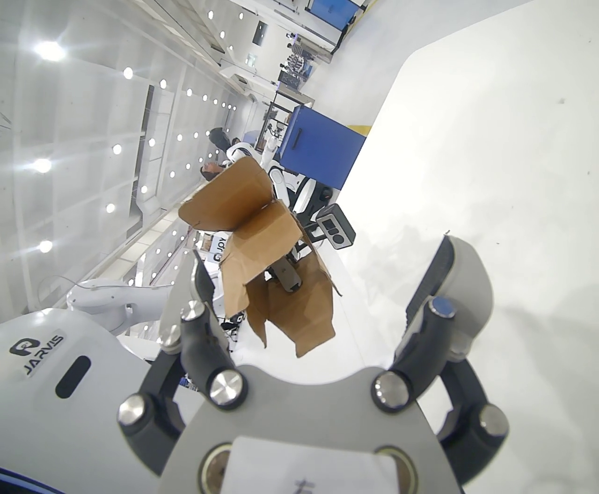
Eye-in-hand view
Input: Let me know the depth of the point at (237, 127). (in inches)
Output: 239.7 inches
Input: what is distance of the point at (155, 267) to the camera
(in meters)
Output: 5.948 meters
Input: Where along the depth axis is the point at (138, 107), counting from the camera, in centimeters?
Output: 440.6 centimeters
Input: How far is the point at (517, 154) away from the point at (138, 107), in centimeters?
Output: 613.3 centimeters
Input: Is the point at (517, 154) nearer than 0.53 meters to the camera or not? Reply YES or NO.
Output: YES
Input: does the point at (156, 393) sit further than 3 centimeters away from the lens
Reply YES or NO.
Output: YES
